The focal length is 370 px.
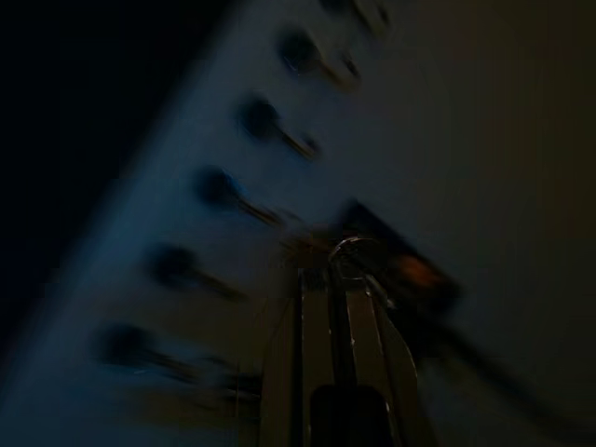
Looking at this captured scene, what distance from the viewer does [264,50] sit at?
7.30 inches

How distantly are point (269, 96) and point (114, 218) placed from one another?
95 millimetres

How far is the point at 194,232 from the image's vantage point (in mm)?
179

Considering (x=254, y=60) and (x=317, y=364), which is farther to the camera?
(x=254, y=60)

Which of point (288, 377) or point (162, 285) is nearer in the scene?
point (288, 377)

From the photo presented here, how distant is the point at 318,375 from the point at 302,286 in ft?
0.09

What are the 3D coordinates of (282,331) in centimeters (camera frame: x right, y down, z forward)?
(-0.3, 2.4, 8.2)

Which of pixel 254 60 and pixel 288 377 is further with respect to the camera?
pixel 254 60

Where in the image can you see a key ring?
(347,250)

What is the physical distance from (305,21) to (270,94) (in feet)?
0.14

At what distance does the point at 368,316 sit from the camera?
0.08 meters

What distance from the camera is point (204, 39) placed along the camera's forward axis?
0.18m

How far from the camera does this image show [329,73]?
19.4 centimetres

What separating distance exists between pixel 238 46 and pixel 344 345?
159mm

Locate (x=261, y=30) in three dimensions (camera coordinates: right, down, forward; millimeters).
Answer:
(-18, -96, 185)

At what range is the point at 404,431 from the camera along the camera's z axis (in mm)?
63

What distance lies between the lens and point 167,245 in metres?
0.18

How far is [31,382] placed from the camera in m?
0.17
